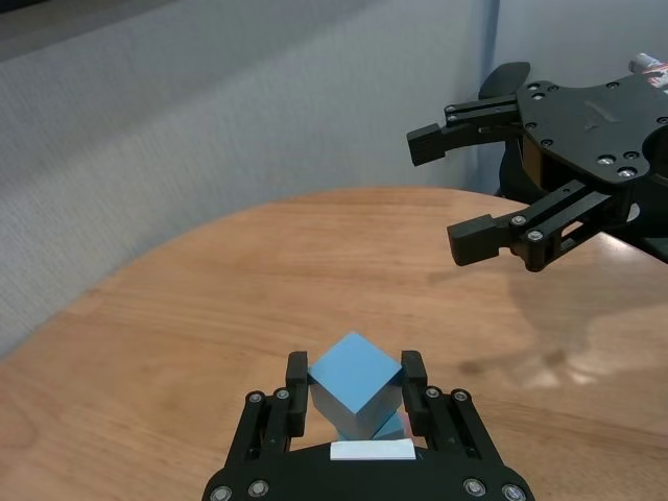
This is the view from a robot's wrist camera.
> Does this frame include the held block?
yes
